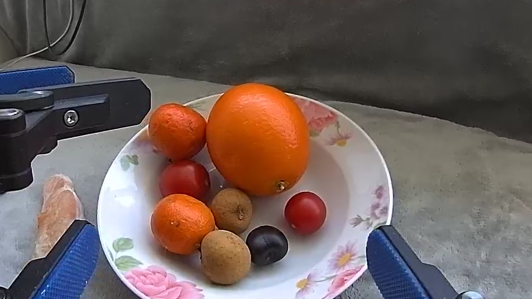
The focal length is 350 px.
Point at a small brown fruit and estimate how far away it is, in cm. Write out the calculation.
Position in the image: (233, 207)
Edge pixels: (210, 203), (251, 216)
Size in pixels = √((251 - 210)² + (216 - 203)²) = 43 px
True size ≈ 2.5 cm
Distance from the camera = focal length × true size / size in pixels = 350 × 2.5 / 43 = 20.3 cm
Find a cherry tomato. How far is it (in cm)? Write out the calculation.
Position in the image: (304, 210)
Edge pixels: (289, 224), (322, 200)
Size in pixels = √((322 - 289)² + (224 - 200)²) = 41 px
True size ≈ 2.4 cm
Distance from the camera = focal length × true size / size in pixels = 350 × 2.4 / 41 = 20.5 cm
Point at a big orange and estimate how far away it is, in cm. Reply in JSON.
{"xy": [257, 134], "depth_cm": 19.2}
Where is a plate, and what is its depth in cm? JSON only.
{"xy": [347, 172], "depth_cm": 21.2}
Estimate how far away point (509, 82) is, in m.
0.225
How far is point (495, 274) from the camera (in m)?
0.152
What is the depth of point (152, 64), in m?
0.388
